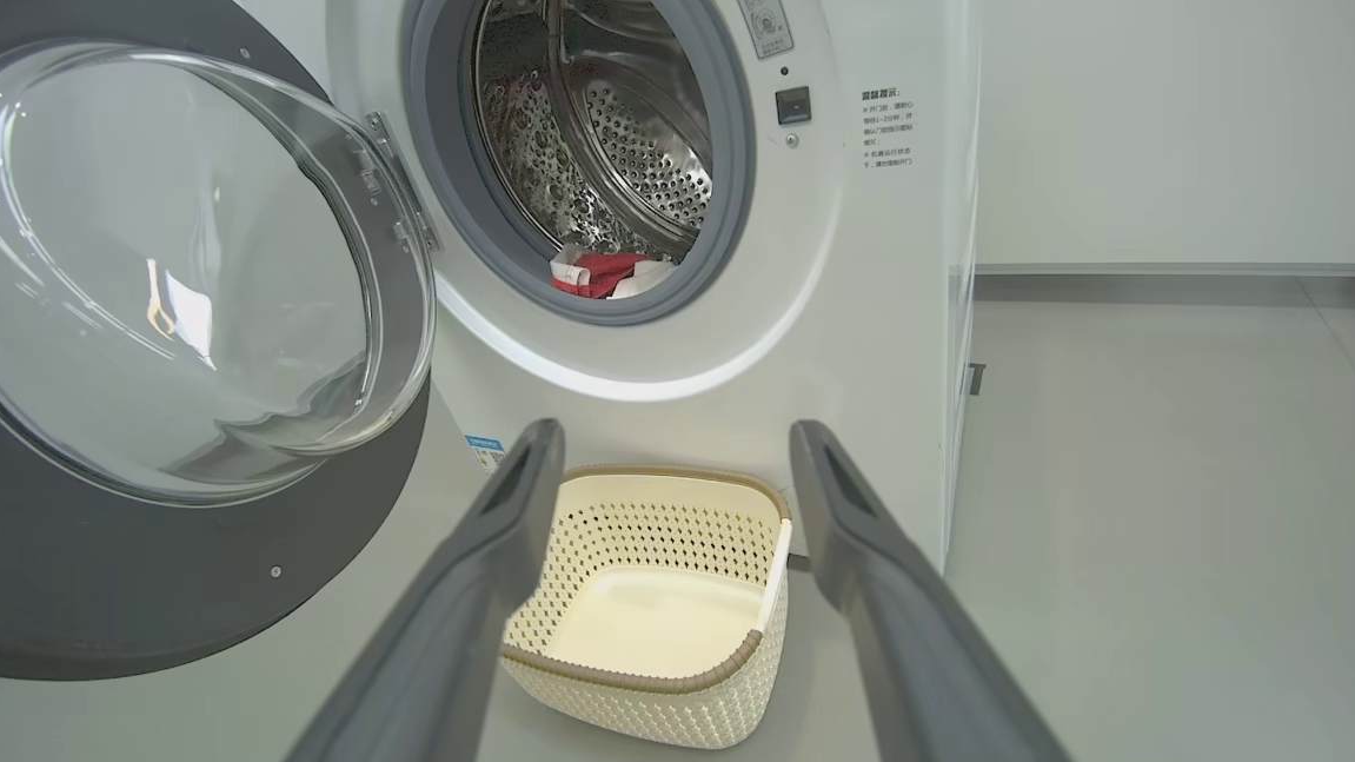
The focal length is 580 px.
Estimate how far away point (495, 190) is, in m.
0.539
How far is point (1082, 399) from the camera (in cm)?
63.9
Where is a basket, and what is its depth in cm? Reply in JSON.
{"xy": [646, 630], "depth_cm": 54.2}
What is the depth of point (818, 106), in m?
0.322
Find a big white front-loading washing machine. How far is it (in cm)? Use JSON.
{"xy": [782, 71], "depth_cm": 31.9}
